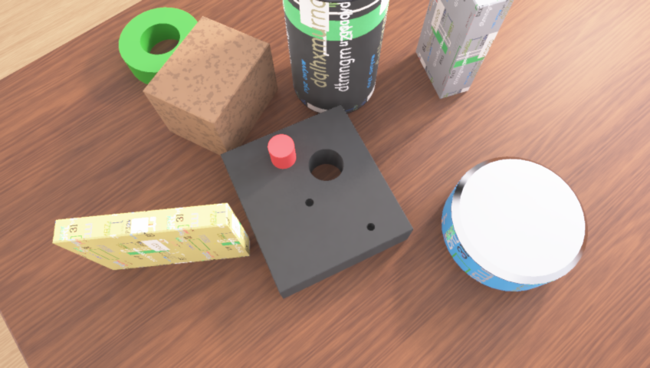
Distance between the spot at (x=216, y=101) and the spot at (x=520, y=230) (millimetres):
209
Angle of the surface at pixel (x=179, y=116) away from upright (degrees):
0
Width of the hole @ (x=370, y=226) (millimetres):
5
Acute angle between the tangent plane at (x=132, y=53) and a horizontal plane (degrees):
0
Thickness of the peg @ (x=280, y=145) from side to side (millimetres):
17
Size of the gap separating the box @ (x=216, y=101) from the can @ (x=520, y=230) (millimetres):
155
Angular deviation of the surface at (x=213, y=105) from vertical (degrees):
90
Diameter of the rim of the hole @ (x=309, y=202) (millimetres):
6
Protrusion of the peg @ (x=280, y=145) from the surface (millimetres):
17
